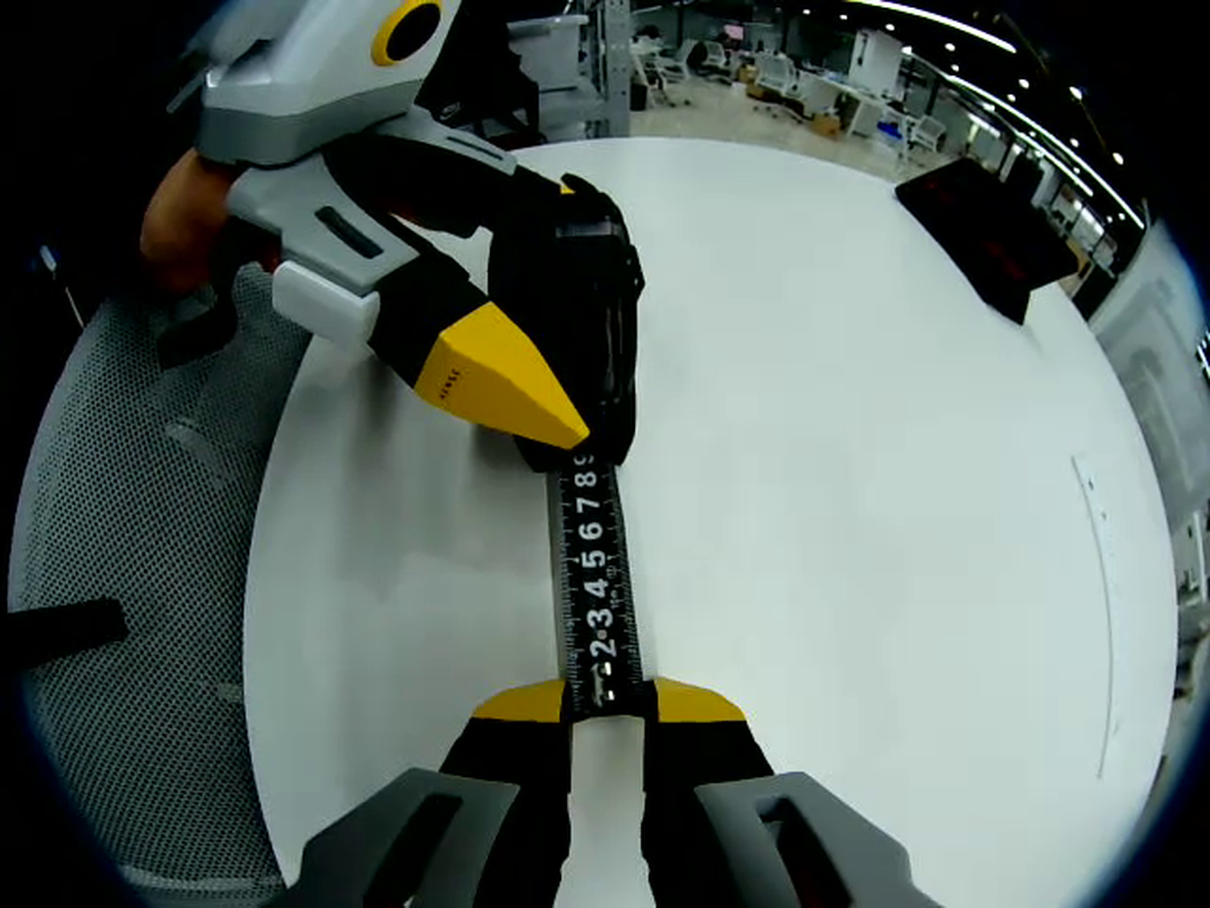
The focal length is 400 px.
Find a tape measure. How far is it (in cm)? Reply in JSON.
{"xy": [602, 663], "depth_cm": 10.9}
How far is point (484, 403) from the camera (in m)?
0.11
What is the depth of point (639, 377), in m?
0.17
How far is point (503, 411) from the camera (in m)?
0.11
